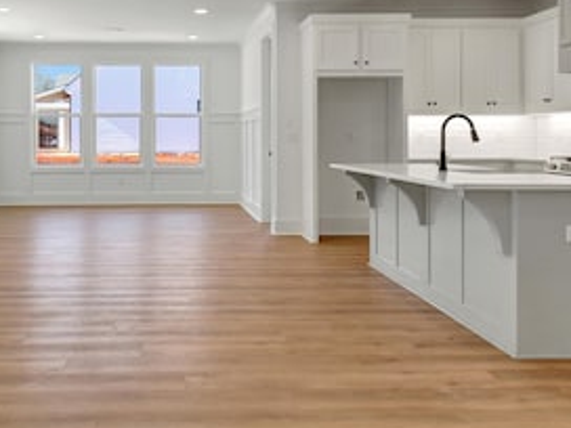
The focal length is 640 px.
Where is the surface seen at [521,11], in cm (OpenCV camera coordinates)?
(269, -238, 773)

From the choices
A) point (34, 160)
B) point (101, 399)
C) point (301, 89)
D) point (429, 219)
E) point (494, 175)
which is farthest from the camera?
point (34, 160)

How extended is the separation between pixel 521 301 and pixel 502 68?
14.9 ft

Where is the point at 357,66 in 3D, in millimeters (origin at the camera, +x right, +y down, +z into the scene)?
(764, -1634, 7089)

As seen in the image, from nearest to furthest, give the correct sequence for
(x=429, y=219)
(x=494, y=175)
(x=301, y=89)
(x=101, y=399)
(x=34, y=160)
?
(x=101, y=399) < (x=494, y=175) < (x=429, y=219) < (x=301, y=89) < (x=34, y=160)

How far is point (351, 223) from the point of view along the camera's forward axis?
812cm

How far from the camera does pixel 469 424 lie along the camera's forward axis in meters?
2.86

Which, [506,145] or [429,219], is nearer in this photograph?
[429,219]

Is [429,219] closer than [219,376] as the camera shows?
No

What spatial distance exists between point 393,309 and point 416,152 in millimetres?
3592

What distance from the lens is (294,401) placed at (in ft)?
9.76

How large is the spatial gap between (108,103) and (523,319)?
28.3ft

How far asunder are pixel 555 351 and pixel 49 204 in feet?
29.0

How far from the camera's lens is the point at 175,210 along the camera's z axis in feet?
33.6

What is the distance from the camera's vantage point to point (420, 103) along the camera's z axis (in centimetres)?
747

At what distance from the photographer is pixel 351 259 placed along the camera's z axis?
644 centimetres

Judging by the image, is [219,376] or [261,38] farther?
[261,38]

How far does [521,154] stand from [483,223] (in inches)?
169

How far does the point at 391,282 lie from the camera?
5.46 metres

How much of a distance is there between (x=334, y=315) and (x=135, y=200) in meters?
7.31

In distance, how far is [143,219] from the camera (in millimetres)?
9090

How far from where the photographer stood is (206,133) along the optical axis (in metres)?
11.2

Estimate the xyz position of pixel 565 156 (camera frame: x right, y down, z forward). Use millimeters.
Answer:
(2794, -635, 7071)
